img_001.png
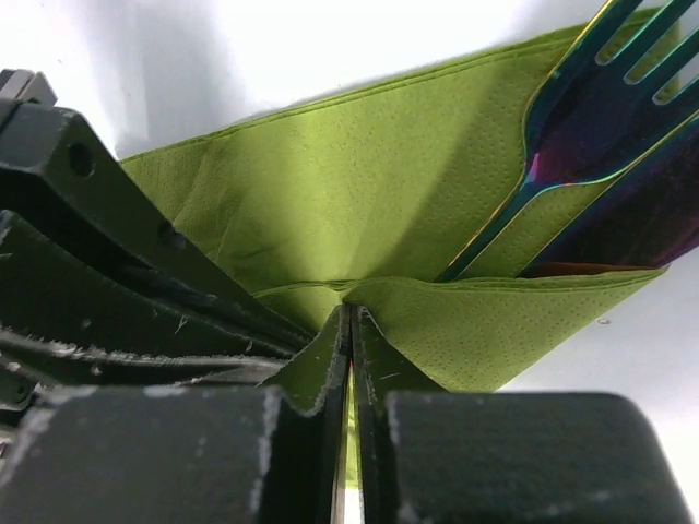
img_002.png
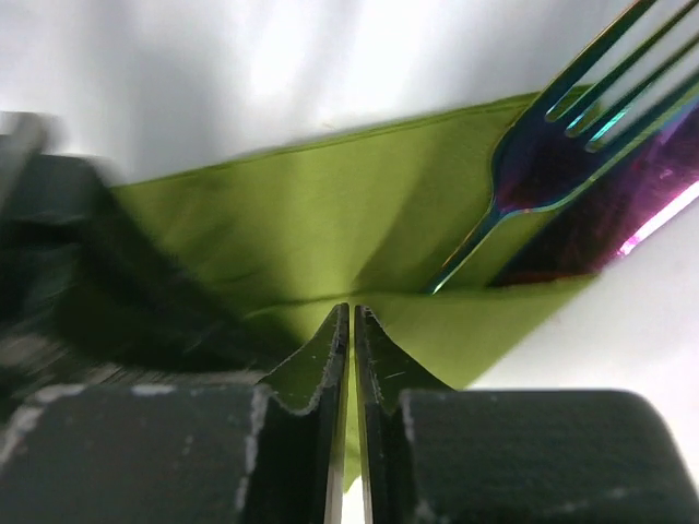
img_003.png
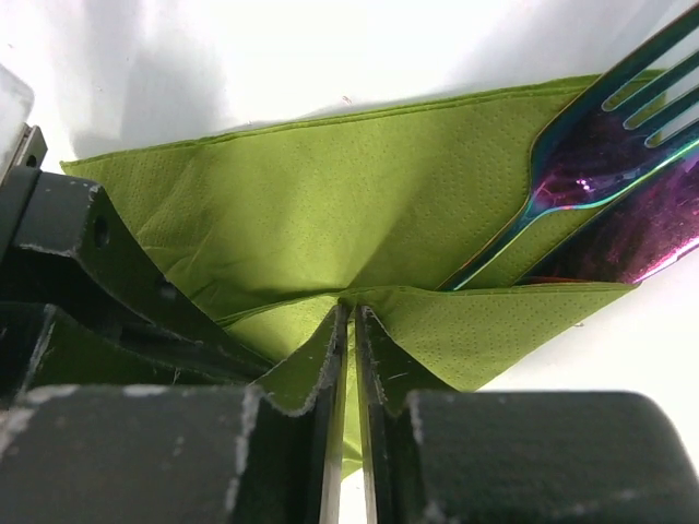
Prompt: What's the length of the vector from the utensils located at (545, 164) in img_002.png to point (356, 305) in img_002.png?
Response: 7.7 cm.

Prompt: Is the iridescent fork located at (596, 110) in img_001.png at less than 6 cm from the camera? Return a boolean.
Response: False

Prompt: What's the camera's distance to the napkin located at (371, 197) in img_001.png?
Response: 12.2 cm.

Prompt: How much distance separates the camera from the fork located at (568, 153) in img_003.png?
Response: 9.8 cm.

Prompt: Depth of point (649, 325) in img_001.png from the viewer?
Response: 10.0 cm.

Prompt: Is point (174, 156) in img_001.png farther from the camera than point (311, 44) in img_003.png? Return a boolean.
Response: True

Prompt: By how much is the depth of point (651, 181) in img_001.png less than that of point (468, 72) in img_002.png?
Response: 2.2 cm.

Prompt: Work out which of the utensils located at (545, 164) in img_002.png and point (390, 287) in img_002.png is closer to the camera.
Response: The utensils located at (545, 164) in img_002.png.

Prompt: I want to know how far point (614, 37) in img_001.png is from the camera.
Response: 7.4 cm.

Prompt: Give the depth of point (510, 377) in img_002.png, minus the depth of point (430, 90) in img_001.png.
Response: 5.4 cm.

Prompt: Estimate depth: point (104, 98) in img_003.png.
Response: 14.7 cm.

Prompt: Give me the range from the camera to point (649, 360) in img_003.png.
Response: 11.9 cm.

